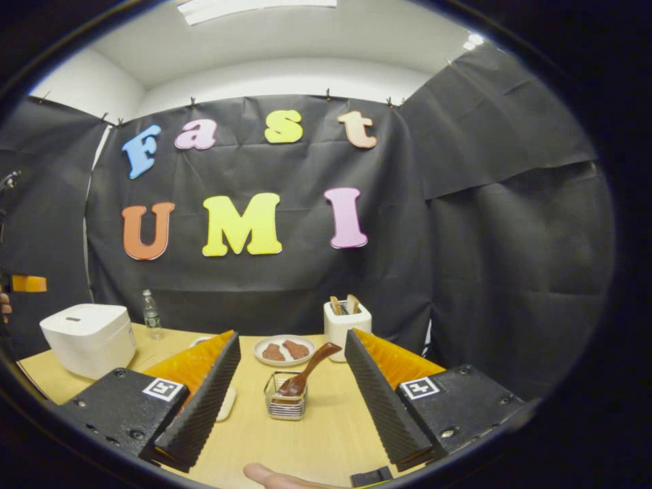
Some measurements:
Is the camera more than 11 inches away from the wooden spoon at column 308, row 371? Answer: yes
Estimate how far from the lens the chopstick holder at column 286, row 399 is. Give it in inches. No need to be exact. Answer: around 12 inches
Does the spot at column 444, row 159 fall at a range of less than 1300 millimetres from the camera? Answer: yes
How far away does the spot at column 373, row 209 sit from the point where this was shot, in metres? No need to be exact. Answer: around 0.99 metres
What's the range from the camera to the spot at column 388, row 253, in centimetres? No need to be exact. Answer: around 99 centimetres
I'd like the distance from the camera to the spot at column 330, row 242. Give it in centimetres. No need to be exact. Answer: around 95 centimetres
